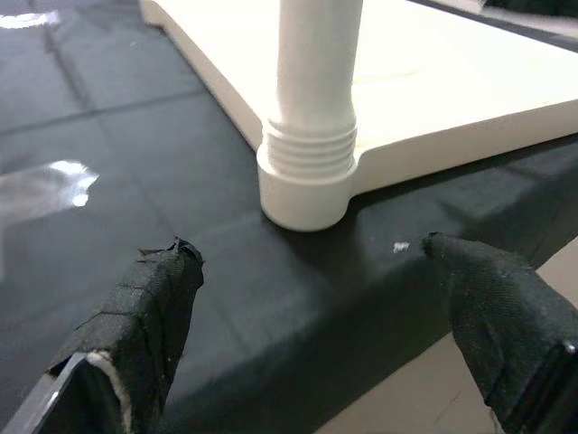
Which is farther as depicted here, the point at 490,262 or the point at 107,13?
the point at 107,13

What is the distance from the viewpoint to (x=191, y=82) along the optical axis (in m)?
0.367

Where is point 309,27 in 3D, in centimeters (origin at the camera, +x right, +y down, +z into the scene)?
(0.8, -7.9, 15.0)

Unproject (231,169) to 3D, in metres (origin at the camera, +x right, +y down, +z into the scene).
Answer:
(-0.041, -0.033, 0.257)

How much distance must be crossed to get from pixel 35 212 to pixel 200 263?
0.175m

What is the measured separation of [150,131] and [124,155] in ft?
0.118

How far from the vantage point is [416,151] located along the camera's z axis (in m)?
0.232

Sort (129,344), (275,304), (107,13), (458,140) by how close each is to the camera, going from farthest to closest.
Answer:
(107,13) → (458,140) → (275,304) → (129,344)

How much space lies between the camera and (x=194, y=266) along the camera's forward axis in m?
0.097

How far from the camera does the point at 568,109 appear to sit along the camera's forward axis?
0.278m

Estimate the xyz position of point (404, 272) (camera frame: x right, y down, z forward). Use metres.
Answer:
(0.060, 0.029, 0.192)

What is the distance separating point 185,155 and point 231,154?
34mm

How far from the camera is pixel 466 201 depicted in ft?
0.776

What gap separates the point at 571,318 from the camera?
0.063m

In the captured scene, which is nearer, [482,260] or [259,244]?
[482,260]

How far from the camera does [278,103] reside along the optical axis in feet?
0.583

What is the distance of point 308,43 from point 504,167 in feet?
0.637

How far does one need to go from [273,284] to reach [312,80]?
0.100 meters

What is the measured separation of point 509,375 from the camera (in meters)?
0.068

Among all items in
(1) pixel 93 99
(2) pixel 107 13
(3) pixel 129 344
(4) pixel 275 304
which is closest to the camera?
(3) pixel 129 344

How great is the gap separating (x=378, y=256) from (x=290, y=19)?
12.5cm

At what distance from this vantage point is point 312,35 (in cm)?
15.1

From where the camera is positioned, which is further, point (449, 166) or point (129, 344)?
point (449, 166)
